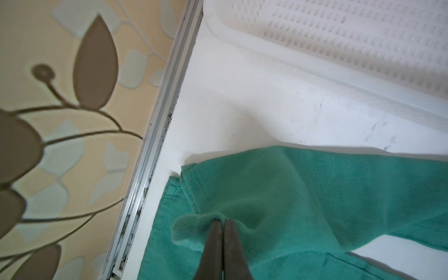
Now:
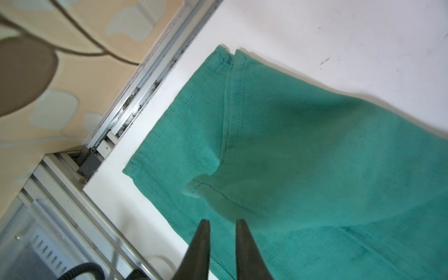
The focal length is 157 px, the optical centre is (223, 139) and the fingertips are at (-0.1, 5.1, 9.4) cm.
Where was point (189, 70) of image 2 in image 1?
[156, 199]
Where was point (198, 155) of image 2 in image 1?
[184, 267]
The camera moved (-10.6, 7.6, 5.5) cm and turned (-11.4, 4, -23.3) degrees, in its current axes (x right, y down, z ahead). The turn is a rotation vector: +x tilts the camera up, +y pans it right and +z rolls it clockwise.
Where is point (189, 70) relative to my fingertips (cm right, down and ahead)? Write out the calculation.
In image 1: (156, 199)
Lens distortion: small, but non-square pixels can throw off triangulation
Depth ≈ 21.4 cm
Right of the camera ≈ -4.6 cm
Down from the camera ≈ -8.9 cm
From the fingertips = (right, down, depth) − fingertips = (-4.6, -8.9, 21.4) − (-0.1, 5.1, 9.4) = (-4.5, -14.0, 12.0) cm
If I closed now, would that point be between the fingertips? no
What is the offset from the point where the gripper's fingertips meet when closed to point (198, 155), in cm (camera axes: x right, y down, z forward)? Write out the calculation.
In image 1: (184, 267)
Lens distortion: small
With the camera's turn undone = (184, 267) rotated by (11.4, -4, 23.3) degrees = (140, 201)
Shift in x = 140 − 198 = -58 px
Pixels from centre = 140 − 223 = -83 px
Depth = (focal length × move right − pixels from centre × move ahead) ÷ shift = (157 × (-10.6) − (-83) × 5.5) ÷ (-58) = (-1664.2 − (-456.5)) ÷ (-58) = -1207.7 ÷ (-58) = 20.8 cm
Right of the camera = (x − centre x) × depth ÷ focal length = (198 − 223) × 20.8 ÷ 157 = -3.3 cm
Down from the camera = (y − centre y) × depth ÷ focal length = (155 − 139) × 20.8 ÷ 157 = 2.1 cm
From the fingertips = (right, down, depth) − fingertips = (-3.3, 2.1, 20.8) − (-0.1, 5.1, 9.4) = (-3.2, -3.0, 11.4) cm
If I closed now, would that point be between the fingertips? no
